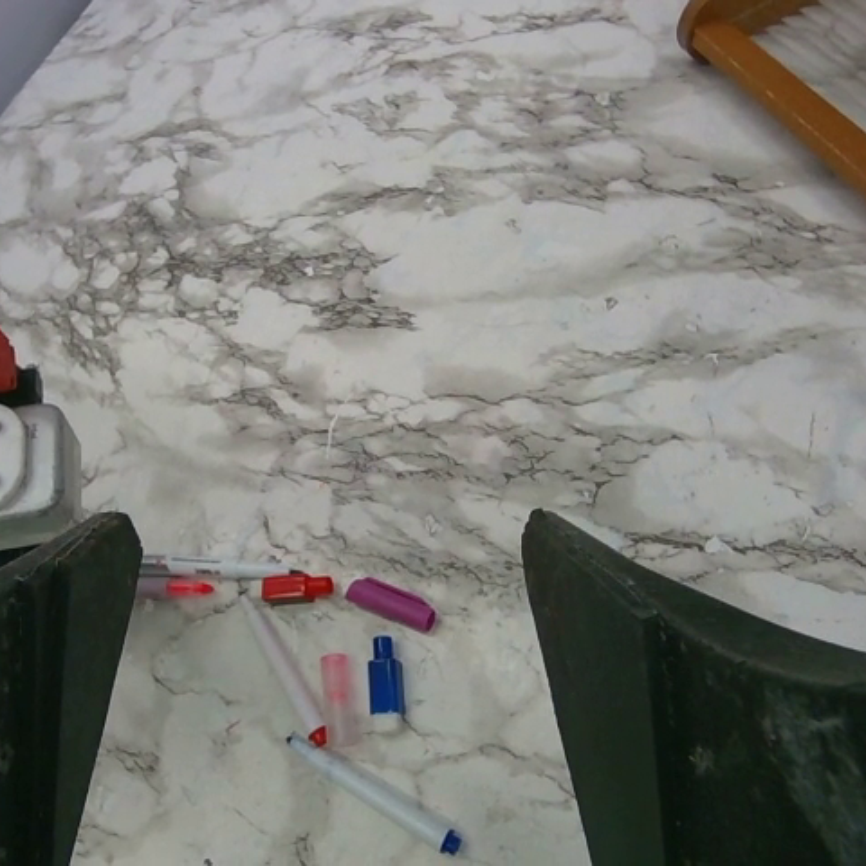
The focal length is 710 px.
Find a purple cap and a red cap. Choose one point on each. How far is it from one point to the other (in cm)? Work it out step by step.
Purple cap: at (370, 594), depth: about 32.8 cm
Red cap: at (285, 587), depth: about 34.2 cm
Offset across the image: about 4.1 cm
Depth offset = 34.2 - 32.8 = 1.4 cm
Distance = sqrt(offset across the image^2 + depth offset^2) = sqrt(4.1^2 + 1.4^2) = 4.3 cm
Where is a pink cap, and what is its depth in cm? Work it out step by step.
Pixel: (334, 666)
Opposite edges: (333, 653), (345, 744)
Span in pixels = sqrt((345 - 333)^2 + (744 - 653)^2) = 92 px
Physical span: about 3.9 cm
Depth = focal length * physical span / span in pixels = 710 * 3.9 / 92 = 30.1 cm
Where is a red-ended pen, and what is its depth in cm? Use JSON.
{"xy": [174, 587], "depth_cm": 36.9}
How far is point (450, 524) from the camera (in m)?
0.34
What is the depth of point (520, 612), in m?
0.31
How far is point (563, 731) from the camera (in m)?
0.12
